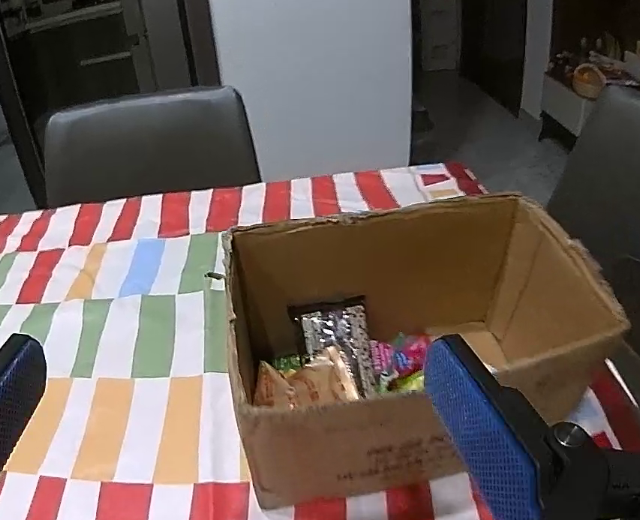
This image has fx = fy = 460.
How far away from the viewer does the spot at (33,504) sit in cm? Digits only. 28.1
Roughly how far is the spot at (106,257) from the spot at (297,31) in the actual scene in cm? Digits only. 97.6
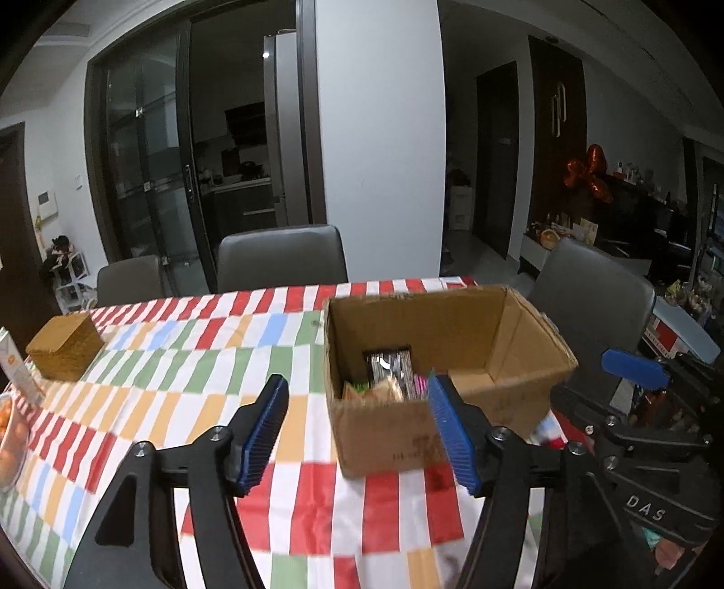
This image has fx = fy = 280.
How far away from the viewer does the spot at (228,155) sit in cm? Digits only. 297.4
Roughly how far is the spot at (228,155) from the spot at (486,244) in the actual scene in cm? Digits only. 345.2
